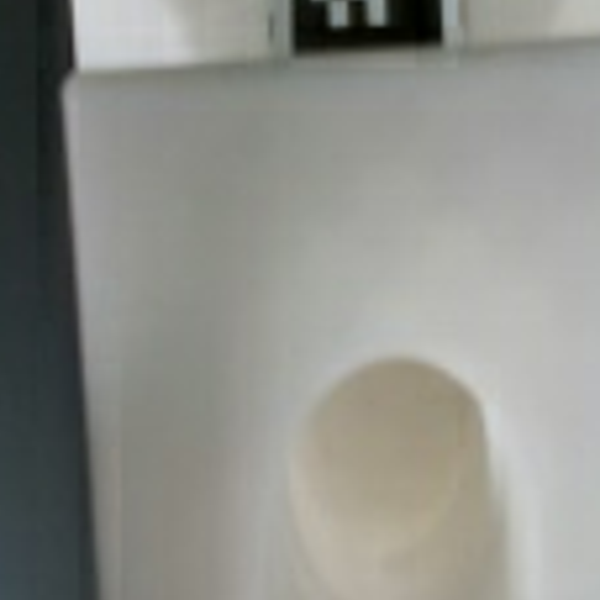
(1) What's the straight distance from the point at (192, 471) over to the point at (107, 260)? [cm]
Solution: 1.2 cm
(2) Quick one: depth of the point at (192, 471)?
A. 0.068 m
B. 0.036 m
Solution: A
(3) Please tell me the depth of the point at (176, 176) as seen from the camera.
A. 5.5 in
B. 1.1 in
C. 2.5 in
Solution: C
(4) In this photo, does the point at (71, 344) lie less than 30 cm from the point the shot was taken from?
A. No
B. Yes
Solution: B
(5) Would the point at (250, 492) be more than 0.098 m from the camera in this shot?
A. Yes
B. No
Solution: B
